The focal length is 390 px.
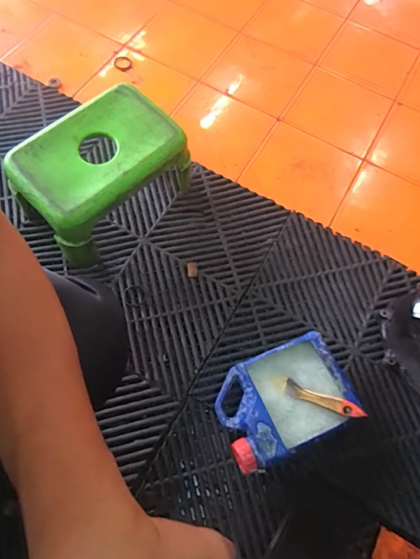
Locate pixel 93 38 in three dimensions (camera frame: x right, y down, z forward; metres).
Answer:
(-0.267, -0.551, 0.857)

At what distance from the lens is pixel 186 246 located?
0.701 metres

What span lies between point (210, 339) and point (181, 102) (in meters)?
0.529

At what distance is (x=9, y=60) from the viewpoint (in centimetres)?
80.5

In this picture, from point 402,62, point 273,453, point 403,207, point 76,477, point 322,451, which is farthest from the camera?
point 402,62

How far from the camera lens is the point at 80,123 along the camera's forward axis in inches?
23.66

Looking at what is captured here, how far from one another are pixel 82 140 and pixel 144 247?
0.672 ft

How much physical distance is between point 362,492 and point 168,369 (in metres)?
0.332

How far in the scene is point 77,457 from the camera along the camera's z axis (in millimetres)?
196

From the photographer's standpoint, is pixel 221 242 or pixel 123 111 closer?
pixel 123 111

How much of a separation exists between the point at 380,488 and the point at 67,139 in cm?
70.5

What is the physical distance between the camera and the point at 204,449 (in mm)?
581

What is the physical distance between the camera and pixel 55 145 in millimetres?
586

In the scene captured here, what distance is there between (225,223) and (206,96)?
0.303m

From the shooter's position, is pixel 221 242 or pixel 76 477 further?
pixel 221 242

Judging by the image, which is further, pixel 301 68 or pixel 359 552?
pixel 301 68

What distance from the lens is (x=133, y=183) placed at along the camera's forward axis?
0.575m

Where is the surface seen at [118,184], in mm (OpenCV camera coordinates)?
(-138, -144, 573)

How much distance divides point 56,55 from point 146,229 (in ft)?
1.577

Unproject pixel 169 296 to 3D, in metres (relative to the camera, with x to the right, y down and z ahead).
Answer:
(-0.071, 0.029, 0.667)

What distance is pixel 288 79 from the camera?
2.916 ft

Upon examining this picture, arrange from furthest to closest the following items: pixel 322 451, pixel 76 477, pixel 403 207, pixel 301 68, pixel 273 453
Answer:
1. pixel 301 68
2. pixel 403 207
3. pixel 322 451
4. pixel 273 453
5. pixel 76 477

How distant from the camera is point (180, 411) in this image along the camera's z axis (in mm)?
598
